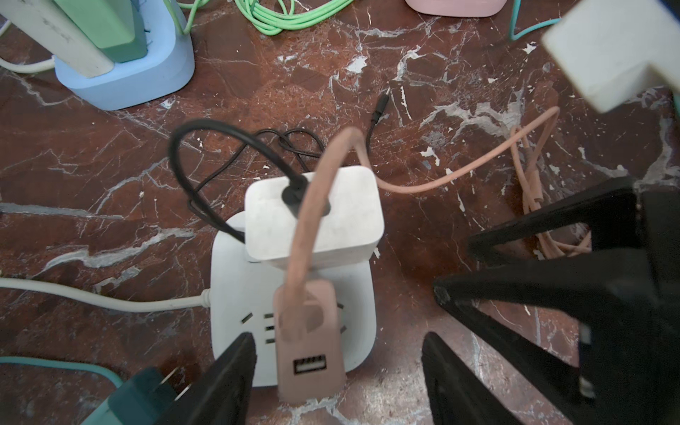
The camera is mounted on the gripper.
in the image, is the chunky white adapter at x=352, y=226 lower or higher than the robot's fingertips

higher

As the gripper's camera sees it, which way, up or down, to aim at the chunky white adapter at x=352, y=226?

up

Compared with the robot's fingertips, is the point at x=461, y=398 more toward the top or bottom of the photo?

bottom

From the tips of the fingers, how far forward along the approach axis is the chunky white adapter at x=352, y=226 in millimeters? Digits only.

19

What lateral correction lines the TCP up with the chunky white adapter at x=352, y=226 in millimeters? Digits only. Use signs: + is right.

+7

